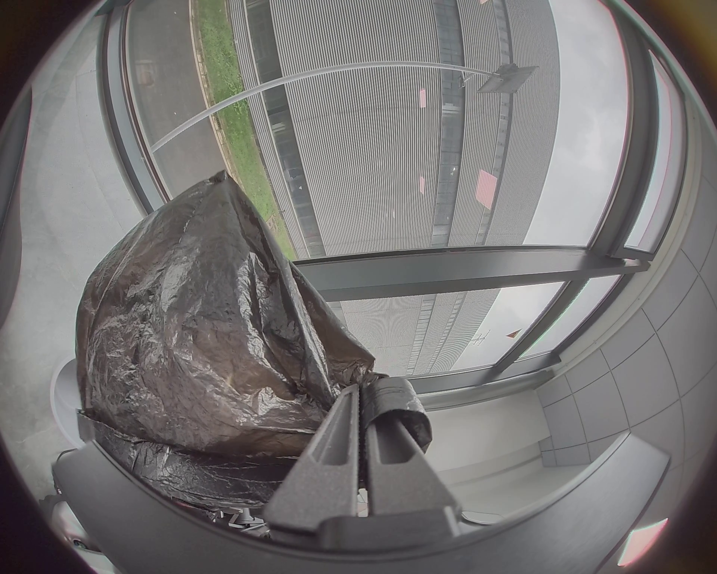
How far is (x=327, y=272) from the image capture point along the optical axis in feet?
2.313
